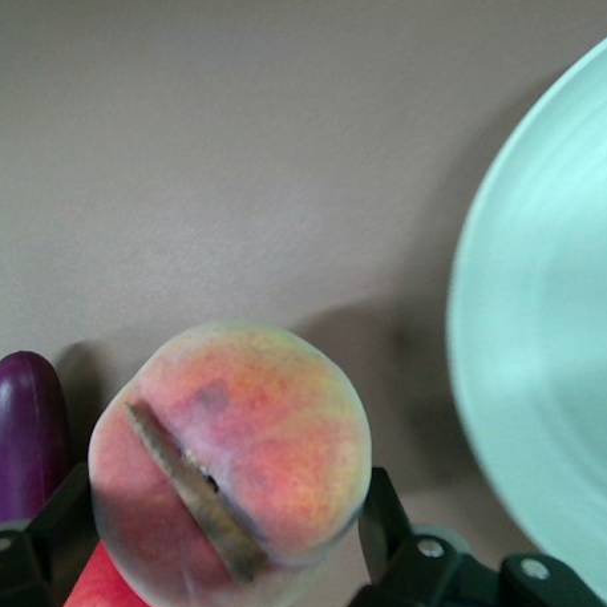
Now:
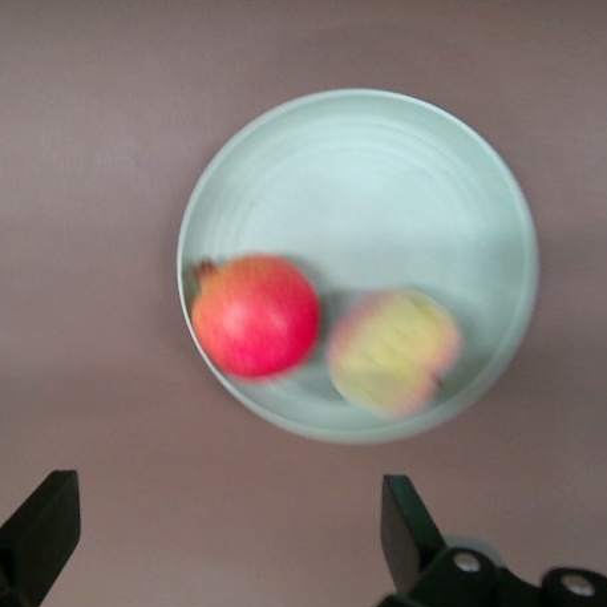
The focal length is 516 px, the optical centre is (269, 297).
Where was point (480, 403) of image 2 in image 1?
out of view
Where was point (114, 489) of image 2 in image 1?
out of view
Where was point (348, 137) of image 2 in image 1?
out of view
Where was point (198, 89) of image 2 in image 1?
[409, 73]
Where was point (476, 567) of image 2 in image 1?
on the gripper
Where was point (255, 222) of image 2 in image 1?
[562, 266]
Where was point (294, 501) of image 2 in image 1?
out of view
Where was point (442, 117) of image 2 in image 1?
out of view
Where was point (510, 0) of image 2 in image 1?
out of view
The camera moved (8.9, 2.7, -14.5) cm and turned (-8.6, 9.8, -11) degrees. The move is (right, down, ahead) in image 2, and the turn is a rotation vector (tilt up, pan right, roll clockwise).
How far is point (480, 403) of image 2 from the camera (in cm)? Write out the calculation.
In image 1: out of view, so can't triangulate
Depth ≈ 36.1 cm
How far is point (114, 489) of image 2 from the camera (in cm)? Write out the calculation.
In image 1: out of view, so can't triangulate
Depth ≈ 40.3 cm
